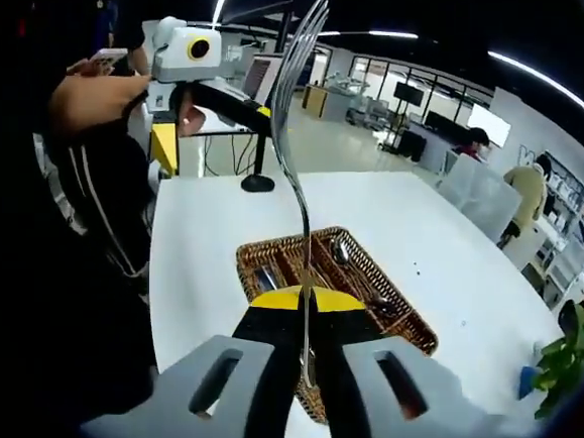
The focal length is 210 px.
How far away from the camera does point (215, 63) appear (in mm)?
184

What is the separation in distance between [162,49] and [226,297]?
1.252 feet

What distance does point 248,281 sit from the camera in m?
0.335

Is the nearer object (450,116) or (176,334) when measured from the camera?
(176,334)

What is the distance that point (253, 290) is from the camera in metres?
0.323

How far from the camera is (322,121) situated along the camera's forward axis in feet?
16.155

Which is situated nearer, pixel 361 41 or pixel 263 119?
pixel 263 119

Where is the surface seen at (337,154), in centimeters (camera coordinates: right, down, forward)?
(73.3, -103.3, 329.2)

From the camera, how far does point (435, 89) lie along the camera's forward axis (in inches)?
155.53

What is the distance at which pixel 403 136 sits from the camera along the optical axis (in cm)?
396.6

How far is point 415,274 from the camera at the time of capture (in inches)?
18.44

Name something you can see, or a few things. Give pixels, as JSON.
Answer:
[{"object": "fork", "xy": [280, 122]}]

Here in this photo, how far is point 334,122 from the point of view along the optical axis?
200.02 inches

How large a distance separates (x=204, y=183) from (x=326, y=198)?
0.381m

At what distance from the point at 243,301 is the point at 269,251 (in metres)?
0.118

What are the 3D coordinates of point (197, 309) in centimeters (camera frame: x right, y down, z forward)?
(-16.3, 15.9, 31.9)

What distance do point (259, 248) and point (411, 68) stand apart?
6429 millimetres
